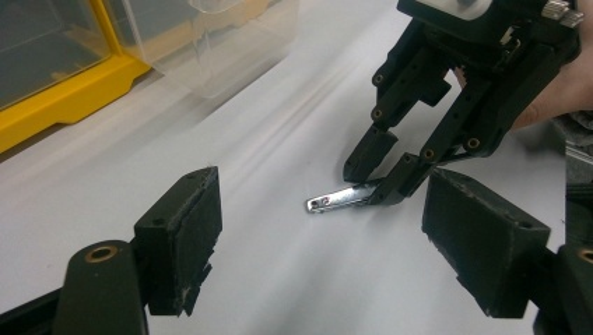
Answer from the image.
How far is the clipper at (341, 200) located from the point at (238, 129) in millimetres?
99 millimetres

Estimate the camera's range to the point at (164, 158). Answer in millimetres.
214 millimetres

What's the distance from my viewpoint to the clipper at (341, 200) in millimetres?
198 millimetres

